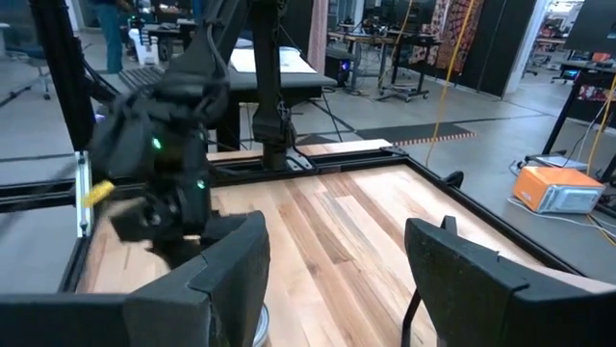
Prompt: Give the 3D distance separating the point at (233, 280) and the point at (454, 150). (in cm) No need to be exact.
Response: 359 centimeters

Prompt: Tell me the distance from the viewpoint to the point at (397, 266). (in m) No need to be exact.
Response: 0.52 meters

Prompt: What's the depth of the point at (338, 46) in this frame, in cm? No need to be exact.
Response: 531 centimeters

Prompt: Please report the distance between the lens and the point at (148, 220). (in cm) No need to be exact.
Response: 31 centimeters

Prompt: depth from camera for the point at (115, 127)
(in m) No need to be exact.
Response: 0.29 meters

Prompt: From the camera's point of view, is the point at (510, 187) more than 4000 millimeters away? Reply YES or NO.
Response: NO

